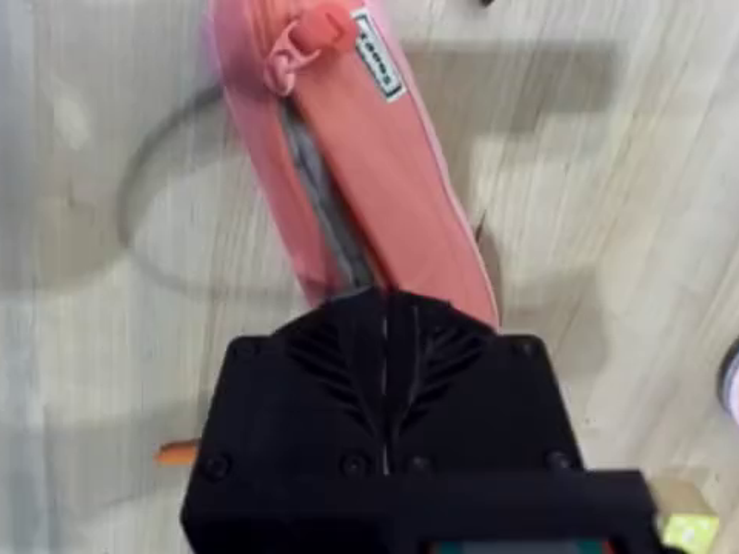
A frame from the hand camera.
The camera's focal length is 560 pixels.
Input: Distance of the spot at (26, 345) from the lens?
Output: The spot at (26, 345) sits about 327mm away.
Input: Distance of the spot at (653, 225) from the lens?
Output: The spot at (653, 225) sits about 292mm away.
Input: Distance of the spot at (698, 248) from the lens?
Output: The spot at (698, 248) sits about 297mm away.
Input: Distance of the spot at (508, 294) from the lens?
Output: The spot at (508, 294) sits about 309mm away.
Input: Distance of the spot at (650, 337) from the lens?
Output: The spot at (650, 337) sits about 318mm away.
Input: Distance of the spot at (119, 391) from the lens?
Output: The spot at (119, 391) sits about 338mm away.
